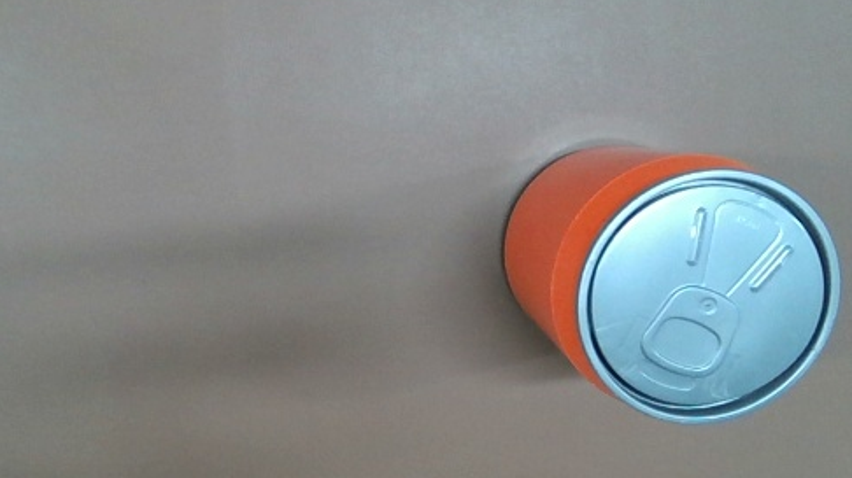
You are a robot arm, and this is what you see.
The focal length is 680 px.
Prompt: What's the minimum gripper opening that fits around the can at pixel (x=679, y=274) (centimetres)? Digits only.
Response: 16.6

Prompt: How long is the can at pixel (x=679, y=274) please (centimetres)? Digits only.
Response: 25.0

